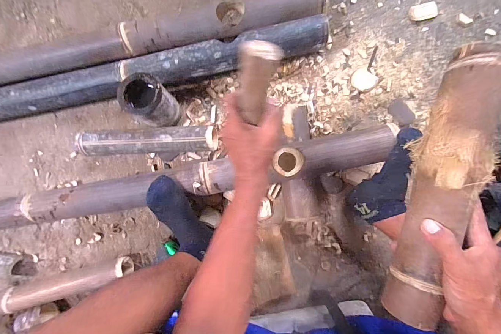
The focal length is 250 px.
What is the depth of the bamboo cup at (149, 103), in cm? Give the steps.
Edges: (126, 78), (174, 125)
Physical span ~ 16.2 cm
Apparent span = sqrt((174 - 126)**2 + (125 - 78)**2) = 67 px
Depth = focal length * physical span / apparent span = 250 * 16.2 / 67 = 60.4 cm
